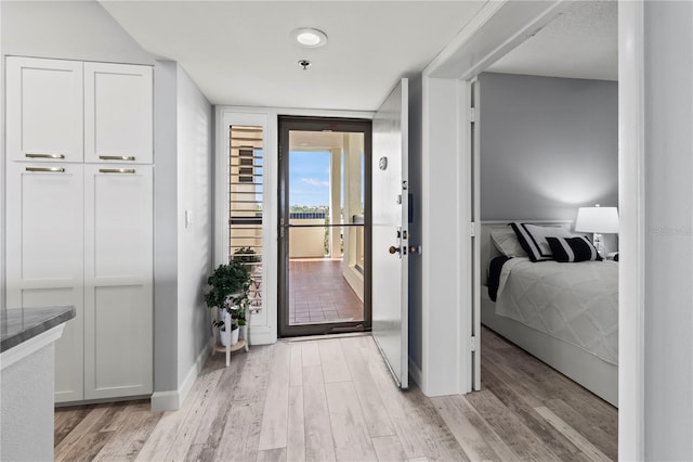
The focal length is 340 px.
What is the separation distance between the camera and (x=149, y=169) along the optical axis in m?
2.12

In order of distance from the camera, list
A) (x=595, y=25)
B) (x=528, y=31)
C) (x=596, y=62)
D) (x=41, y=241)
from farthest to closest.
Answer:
1. (x=596, y=62)
2. (x=595, y=25)
3. (x=41, y=241)
4. (x=528, y=31)

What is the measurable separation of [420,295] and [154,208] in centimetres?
185

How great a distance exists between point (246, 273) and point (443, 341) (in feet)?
5.44

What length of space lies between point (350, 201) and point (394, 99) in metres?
1.18

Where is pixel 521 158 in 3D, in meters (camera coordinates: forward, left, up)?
(3.90, -2.03, 0.84)

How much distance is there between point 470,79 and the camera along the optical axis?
2.24 meters

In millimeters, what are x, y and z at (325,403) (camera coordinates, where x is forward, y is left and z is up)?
(2160, 136, -1109)

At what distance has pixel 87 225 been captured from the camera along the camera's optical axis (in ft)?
6.77

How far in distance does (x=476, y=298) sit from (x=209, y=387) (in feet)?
6.45

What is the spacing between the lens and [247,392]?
2307 mm

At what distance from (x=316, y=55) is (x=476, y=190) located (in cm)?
135

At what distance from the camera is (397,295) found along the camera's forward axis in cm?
237

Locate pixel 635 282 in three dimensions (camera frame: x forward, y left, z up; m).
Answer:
(0.95, -0.82, -0.15)

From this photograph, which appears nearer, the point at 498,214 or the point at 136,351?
the point at 136,351

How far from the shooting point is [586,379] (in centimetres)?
233

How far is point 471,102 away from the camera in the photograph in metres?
2.29

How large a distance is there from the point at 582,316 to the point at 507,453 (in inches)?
46.6

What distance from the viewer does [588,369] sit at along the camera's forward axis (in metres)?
2.31

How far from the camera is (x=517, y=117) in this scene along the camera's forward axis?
3.90 meters

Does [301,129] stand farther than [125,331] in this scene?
Yes

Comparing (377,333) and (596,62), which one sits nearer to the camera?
(377,333)

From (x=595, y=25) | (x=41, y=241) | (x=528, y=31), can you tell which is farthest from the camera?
(x=595, y=25)
